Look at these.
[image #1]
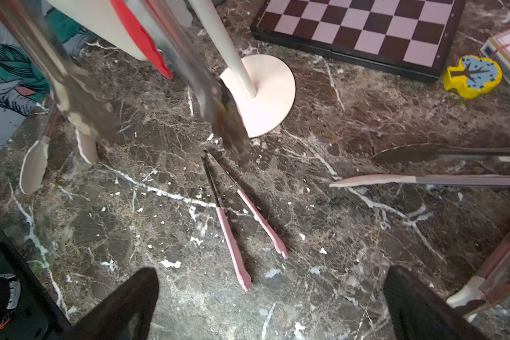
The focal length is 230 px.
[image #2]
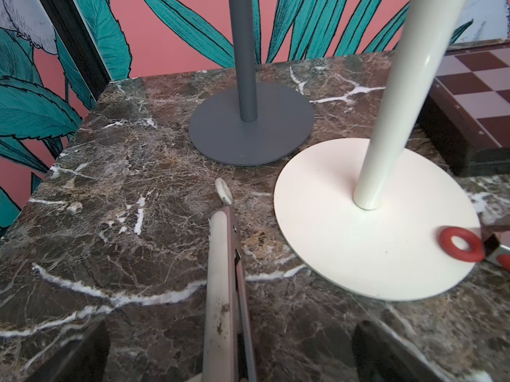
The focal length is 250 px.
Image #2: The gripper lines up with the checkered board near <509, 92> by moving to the right.
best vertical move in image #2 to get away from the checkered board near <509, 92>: down
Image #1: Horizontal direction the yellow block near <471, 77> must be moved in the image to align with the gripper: left.
